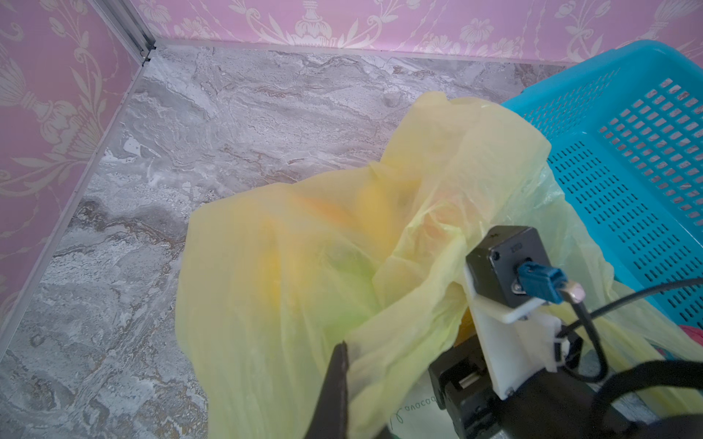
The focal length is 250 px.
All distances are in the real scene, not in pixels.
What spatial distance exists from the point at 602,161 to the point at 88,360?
67.5 centimetres

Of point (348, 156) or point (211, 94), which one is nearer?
point (348, 156)

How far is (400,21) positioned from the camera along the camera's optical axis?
0.409 m

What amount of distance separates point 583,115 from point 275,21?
1.644 ft

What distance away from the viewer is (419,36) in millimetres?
428

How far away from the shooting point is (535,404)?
136mm

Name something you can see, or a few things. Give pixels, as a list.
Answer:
- bag (290, 266)

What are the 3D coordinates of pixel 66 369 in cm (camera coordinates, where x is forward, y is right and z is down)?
(25.2, -28.9, 14.8)

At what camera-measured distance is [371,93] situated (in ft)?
1.297

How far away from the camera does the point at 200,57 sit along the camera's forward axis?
1.379 feet

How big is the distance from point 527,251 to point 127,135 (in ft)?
1.614

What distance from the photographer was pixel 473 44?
433 mm

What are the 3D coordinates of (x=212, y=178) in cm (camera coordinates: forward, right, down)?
(33.5, -18.6, -4.6)

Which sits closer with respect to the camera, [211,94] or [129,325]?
[129,325]

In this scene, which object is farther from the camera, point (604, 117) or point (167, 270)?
point (604, 117)

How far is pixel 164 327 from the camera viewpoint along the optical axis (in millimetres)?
268

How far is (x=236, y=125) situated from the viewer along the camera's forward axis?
0.369 meters

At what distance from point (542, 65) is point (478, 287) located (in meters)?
0.478
